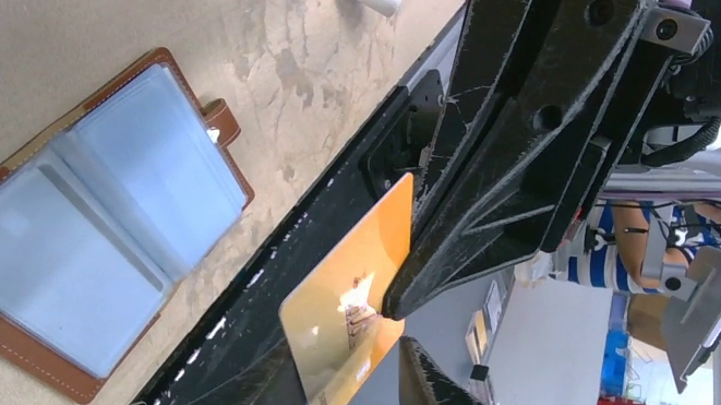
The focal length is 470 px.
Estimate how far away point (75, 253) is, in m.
0.21
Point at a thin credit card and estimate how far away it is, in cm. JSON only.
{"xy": [340, 335], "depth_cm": 12.8}
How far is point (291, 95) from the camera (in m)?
0.35
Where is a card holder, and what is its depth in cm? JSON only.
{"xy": [53, 255], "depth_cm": 20.6}
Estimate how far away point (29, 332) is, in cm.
20.1
